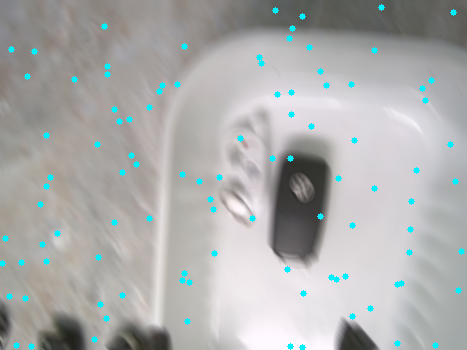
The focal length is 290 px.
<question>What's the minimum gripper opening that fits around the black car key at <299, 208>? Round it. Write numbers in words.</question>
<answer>Three centimetres</answer>
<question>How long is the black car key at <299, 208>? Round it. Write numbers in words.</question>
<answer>Seven centimetres</answer>
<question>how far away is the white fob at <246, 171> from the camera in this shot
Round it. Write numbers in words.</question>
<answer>Twenty centimetres</answer>
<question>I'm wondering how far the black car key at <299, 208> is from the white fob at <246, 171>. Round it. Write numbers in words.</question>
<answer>Four centimetres</answer>
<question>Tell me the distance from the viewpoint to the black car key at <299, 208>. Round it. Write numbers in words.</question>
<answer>Nineteen centimetres</answer>
